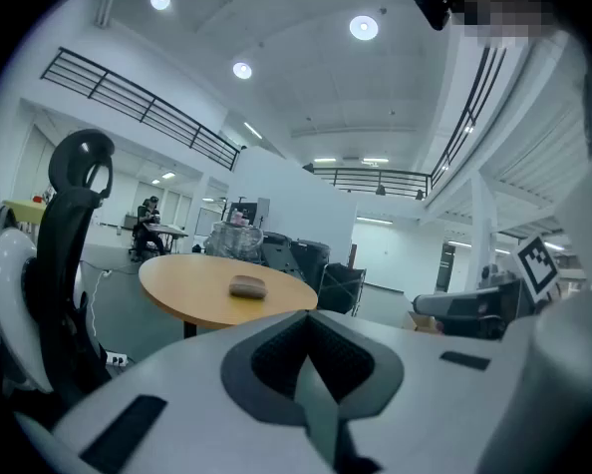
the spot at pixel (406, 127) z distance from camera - 396 centimetres.
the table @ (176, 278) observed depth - 56 centimetres.
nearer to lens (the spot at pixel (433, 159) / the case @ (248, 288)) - The case @ (248, 288).
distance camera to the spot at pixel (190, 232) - 389 centimetres.
